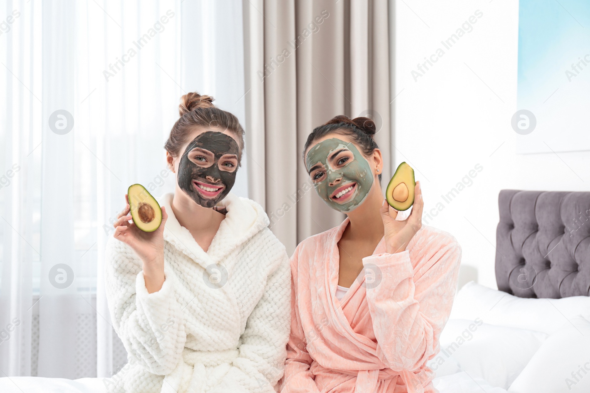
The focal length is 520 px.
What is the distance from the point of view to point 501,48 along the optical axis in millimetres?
2346

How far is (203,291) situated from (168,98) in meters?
1.95

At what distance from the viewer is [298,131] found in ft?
11.1

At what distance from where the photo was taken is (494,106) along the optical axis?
7.81ft

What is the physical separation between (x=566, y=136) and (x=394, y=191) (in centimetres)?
106

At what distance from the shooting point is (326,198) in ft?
4.80

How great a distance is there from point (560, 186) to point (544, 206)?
11 cm

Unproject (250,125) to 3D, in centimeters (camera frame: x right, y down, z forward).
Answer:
(-28, -45, 325)

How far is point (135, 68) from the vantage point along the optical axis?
303cm

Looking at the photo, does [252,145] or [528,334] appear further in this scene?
[252,145]

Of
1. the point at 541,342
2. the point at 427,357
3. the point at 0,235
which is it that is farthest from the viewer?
the point at 0,235

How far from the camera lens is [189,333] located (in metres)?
1.40

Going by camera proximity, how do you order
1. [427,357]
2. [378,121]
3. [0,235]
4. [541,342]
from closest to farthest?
[427,357] < [541,342] < [0,235] < [378,121]

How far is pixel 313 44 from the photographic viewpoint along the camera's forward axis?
3.39 m

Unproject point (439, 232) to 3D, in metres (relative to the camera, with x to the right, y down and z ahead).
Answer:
(0.41, 0.10, 1.45)

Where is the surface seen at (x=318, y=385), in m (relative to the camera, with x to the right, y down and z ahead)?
(0.07, 0.53, 1.44)

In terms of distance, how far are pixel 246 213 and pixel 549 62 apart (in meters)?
1.38

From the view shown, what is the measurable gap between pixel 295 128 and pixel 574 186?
5.77ft

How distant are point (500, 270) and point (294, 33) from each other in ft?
6.36

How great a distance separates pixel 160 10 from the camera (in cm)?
308

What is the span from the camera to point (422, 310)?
132 cm
